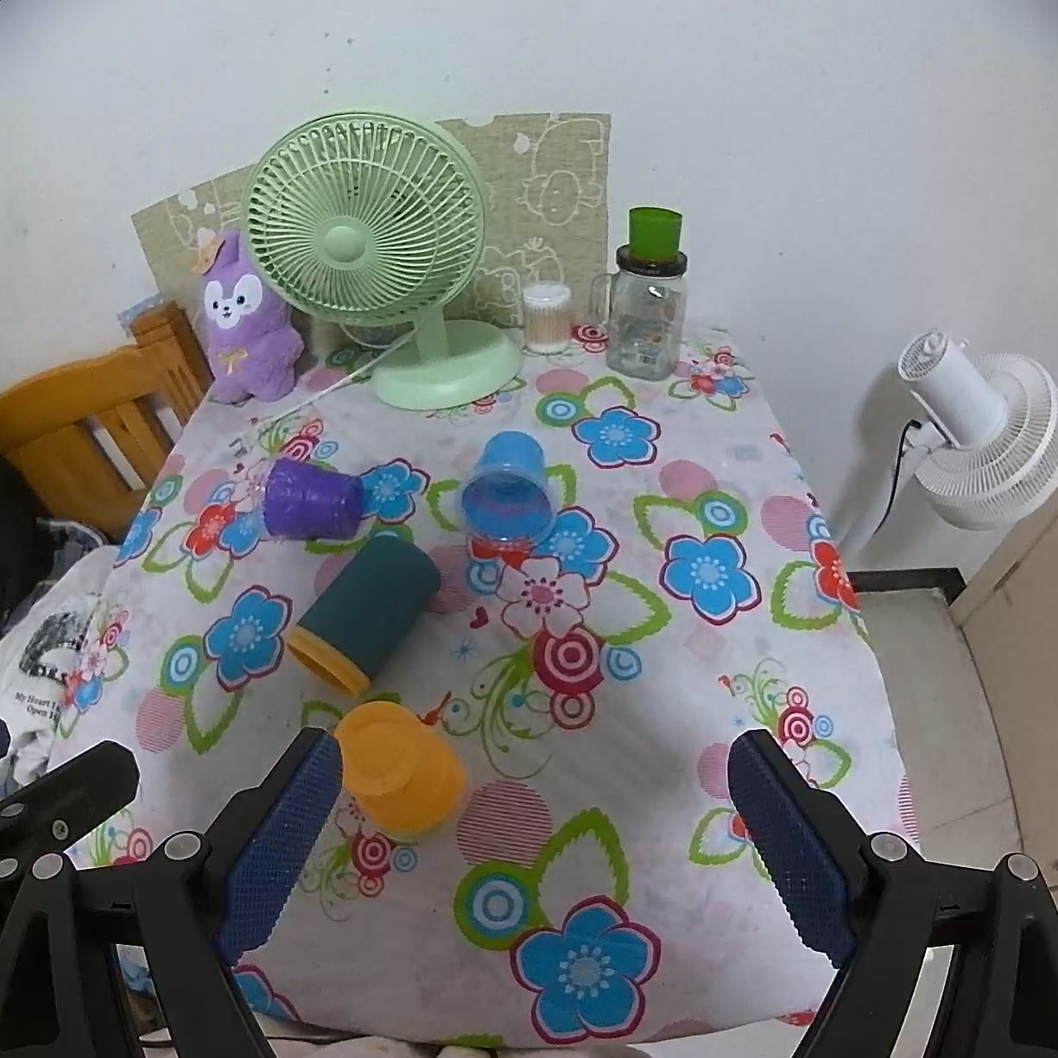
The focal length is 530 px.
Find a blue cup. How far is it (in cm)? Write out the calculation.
Location: (506, 504)
Endpoints: (505, 543), (510, 430)
Size in pixels = sqrt((510 - 505)^2 + (543 - 430)^2) = 113 px
Real size: about 9.2 cm
Distance = focal length * real size / size in pixels = 530 * 9.2 / 113 = 43.2 cm
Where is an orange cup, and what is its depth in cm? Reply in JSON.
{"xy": [406, 777], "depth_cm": 24.7}
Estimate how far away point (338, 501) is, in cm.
40.3
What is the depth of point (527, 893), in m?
0.282
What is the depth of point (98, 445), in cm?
68.9
